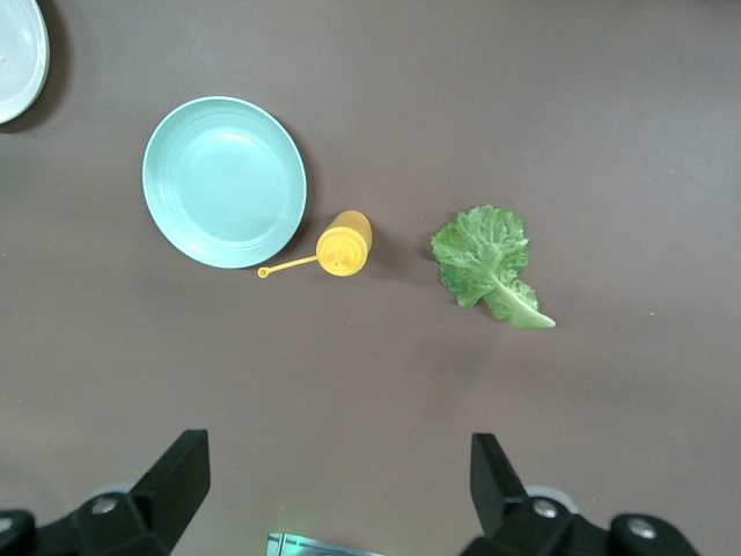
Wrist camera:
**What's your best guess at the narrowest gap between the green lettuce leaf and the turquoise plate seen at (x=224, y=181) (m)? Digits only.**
0.156

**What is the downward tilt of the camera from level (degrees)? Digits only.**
75

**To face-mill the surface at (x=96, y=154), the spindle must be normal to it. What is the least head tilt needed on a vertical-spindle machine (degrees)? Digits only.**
0

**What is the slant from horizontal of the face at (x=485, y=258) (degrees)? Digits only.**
7

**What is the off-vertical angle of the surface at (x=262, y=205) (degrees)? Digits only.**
88

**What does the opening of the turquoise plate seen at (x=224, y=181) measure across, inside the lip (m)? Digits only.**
0.186

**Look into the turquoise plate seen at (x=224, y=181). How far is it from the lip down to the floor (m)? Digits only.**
0.020

